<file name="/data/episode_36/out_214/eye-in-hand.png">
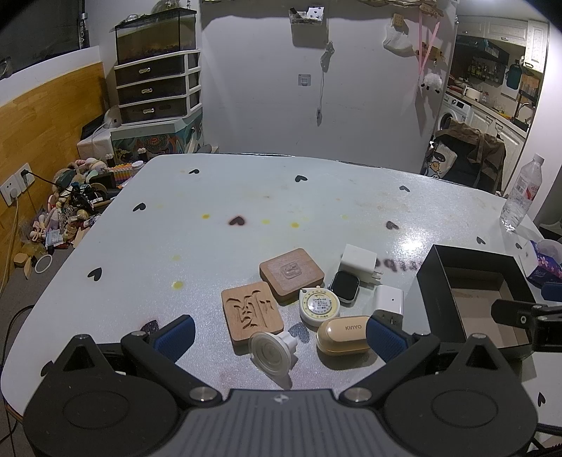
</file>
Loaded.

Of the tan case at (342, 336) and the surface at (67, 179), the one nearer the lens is the tan case at (342, 336).
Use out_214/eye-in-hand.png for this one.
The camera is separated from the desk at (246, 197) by 50.0 cm.
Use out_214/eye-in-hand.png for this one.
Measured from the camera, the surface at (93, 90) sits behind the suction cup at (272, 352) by 56.7 cm.
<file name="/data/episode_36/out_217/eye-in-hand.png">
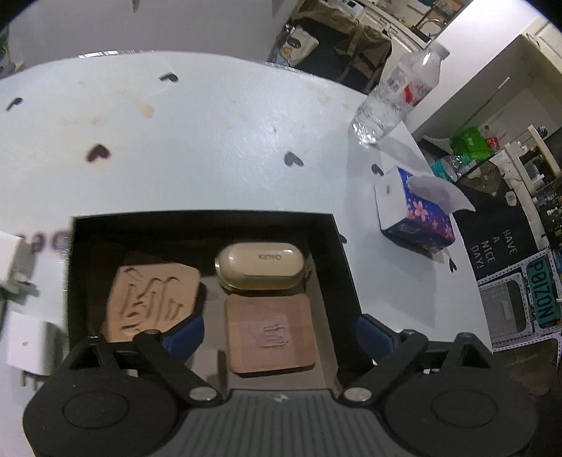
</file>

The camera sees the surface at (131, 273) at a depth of 17.1 cm.
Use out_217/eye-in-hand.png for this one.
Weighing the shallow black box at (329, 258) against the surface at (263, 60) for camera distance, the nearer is the shallow black box at (329, 258).
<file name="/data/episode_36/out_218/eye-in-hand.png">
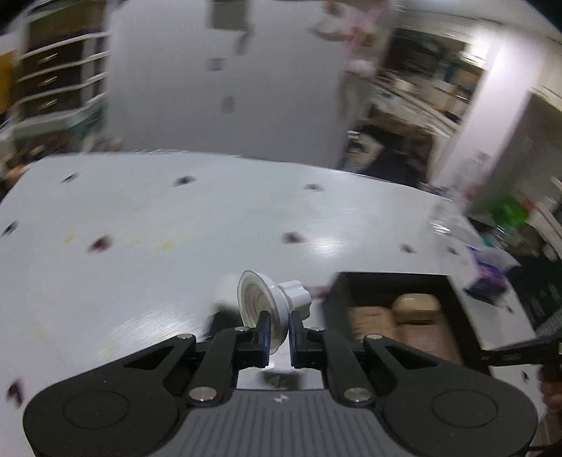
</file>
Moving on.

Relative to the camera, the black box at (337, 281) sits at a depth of 27.8 cm.
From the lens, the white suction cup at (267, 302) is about 14.1 cm away.
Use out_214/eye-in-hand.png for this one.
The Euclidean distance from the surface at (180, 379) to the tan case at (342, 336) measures 22.9 cm.
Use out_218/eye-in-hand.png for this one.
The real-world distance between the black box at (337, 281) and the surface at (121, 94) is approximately 110.9 cm.
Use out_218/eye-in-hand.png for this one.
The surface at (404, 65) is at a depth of 238.4 cm.
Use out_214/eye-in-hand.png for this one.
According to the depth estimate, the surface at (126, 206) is 47.4 cm from the camera.
